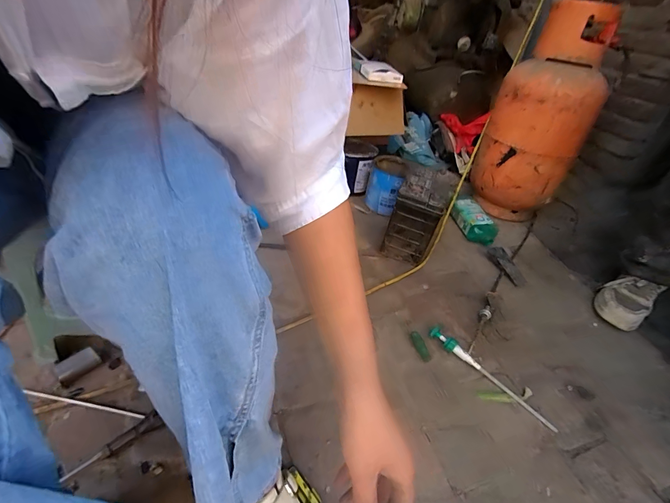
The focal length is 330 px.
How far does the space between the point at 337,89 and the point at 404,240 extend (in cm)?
68.9

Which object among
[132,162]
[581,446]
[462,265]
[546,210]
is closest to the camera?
[132,162]

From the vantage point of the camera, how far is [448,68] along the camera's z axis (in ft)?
4.99

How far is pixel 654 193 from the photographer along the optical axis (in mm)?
917

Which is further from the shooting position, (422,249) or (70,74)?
(422,249)

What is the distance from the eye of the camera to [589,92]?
0.93 metres

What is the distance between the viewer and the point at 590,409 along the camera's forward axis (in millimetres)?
661

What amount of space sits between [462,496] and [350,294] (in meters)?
0.44

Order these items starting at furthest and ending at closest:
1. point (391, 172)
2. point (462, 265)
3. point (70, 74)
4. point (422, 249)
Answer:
1. point (391, 172)
2. point (462, 265)
3. point (422, 249)
4. point (70, 74)

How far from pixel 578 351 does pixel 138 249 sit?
0.95m

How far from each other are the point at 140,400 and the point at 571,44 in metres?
1.41

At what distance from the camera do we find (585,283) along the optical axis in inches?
39.03

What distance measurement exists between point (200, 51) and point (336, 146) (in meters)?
0.13

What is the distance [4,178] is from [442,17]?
6.080 feet

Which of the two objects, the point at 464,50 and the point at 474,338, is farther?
the point at 464,50

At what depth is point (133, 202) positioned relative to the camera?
0.19 meters

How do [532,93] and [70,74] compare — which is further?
[532,93]

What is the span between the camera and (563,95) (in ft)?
3.17

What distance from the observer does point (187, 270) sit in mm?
200

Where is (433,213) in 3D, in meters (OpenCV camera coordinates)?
(0.252, -0.097, 0.843)

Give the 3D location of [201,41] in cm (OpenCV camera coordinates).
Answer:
(-9.0, -14.2, 22.7)

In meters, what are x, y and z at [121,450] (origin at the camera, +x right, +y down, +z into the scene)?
(-0.323, 0.301, 0.524)

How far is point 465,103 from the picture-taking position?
1.74 metres
